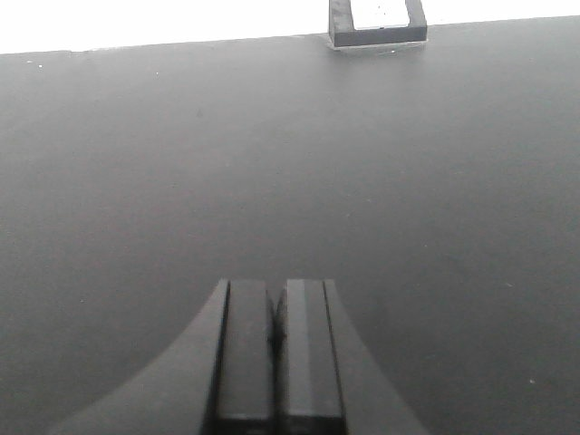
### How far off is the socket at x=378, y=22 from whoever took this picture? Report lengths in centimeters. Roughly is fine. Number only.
73

